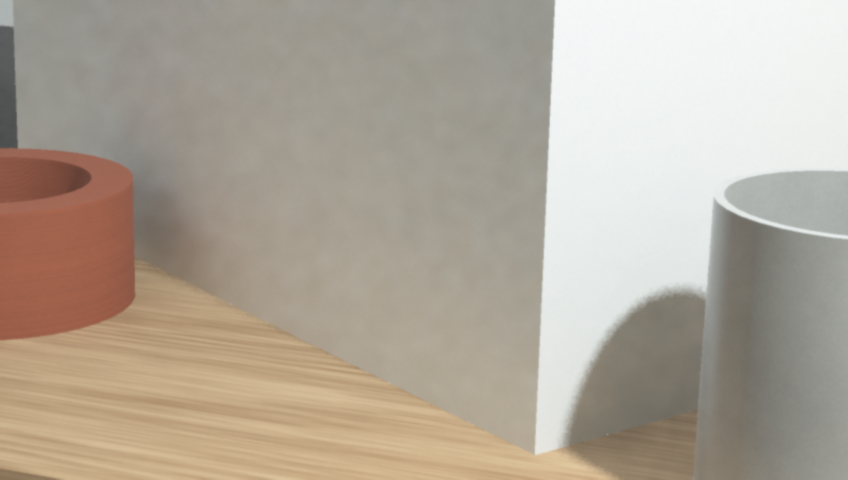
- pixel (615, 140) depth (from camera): 0.56 meters.
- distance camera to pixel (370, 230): 0.62 meters.
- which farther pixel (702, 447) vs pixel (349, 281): Pixel (349, 281).
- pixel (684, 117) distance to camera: 0.57 meters.
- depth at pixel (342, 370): 0.64 meters.
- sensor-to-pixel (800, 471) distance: 0.49 meters.
